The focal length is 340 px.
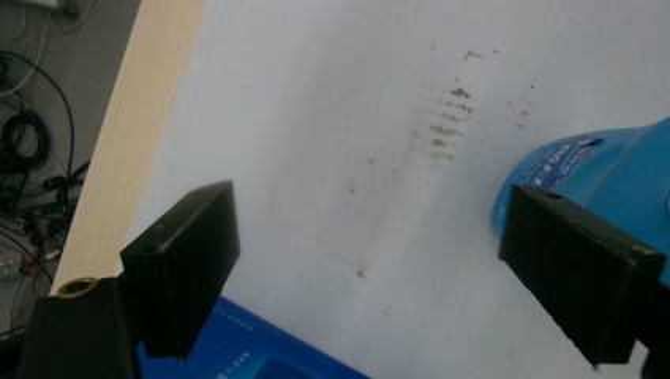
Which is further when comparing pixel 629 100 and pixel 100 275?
pixel 100 275

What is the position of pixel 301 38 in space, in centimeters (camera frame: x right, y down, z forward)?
(-3.2, -14.2, 32.1)

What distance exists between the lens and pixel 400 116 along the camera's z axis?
0.302 metres

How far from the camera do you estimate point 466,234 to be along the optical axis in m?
0.292

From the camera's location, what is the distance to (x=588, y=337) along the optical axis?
70mm

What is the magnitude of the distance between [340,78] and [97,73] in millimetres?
1221

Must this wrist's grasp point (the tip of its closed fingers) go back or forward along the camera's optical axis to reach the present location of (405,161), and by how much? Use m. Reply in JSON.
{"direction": "forward", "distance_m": 0.188}

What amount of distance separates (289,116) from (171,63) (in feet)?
0.509

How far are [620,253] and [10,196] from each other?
68.12 inches

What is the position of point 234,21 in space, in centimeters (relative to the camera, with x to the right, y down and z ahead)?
(-9.9, -16.6, 33.5)

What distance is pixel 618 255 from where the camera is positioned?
63mm

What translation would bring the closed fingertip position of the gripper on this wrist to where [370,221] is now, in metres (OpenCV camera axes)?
(0.022, 0.021, 0.196)

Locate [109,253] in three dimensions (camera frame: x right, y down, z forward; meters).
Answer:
(-0.257, 0.072, 0.388)

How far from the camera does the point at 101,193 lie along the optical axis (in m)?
0.392

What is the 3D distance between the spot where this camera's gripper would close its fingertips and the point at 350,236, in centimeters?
20.3

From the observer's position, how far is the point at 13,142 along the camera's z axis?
1.247m

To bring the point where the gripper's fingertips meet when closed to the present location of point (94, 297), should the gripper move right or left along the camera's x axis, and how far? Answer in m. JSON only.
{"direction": "left", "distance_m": 0.054}

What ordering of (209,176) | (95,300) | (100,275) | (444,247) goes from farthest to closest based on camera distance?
(100,275) > (209,176) > (444,247) > (95,300)

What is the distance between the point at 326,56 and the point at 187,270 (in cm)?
28.0

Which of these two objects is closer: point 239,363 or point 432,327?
point 239,363

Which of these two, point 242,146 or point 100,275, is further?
point 100,275

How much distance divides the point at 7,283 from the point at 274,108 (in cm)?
156.5

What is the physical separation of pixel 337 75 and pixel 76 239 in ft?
1.173

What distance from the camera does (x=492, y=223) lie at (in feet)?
0.942

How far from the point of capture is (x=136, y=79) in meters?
0.379

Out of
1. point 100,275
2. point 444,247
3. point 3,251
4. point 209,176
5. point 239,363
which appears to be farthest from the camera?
point 3,251

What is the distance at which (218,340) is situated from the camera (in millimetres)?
280
